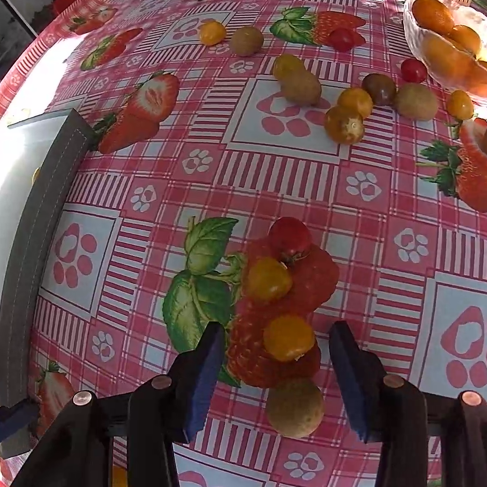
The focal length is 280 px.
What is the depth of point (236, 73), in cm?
17.2
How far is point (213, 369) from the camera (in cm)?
9.4
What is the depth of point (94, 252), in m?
0.15
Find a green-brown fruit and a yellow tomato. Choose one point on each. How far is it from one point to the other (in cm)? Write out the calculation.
Green-brown fruit: at (295, 407), depth ≈ 10.1 cm
Yellow tomato: at (289, 339), depth ≈ 11.1 cm
Offset in the image plane ≈ 2.7 cm
Depth offset = 11.1 − 10.1 = 1.0 cm
Distance = √(offset in the image plane² + depth offset²) = √(2.7² + 1.0²) = 2.9 cm
